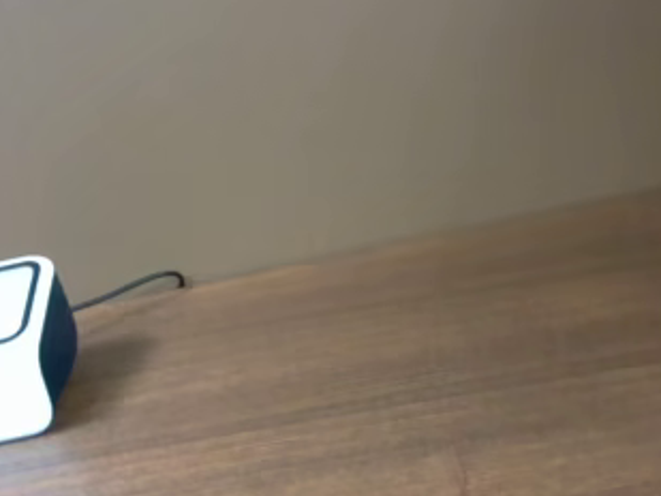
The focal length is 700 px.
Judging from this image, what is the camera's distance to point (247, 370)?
0.48m

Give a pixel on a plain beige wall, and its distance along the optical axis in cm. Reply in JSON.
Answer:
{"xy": [285, 37], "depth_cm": 55.2}

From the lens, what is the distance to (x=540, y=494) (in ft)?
1.08

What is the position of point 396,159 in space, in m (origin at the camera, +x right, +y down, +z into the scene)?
(0.057, -0.076, 0.599)

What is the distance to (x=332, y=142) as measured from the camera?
590mm

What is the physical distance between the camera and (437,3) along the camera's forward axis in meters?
0.55

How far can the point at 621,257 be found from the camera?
1.725 ft

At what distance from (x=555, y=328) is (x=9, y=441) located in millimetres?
374

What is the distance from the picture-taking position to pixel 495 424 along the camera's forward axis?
0.38 m

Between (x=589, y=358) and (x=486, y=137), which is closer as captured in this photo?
(x=589, y=358)

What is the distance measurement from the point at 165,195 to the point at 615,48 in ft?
1.29

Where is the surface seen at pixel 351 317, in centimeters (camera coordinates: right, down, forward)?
(1.6, 5.3, 52.3)

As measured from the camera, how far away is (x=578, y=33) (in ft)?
1.85

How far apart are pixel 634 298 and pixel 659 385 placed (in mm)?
101

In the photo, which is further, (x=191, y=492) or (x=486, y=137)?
(x=486, y=137)

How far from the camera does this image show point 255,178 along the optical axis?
598 millimetres

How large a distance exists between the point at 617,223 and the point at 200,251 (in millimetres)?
359
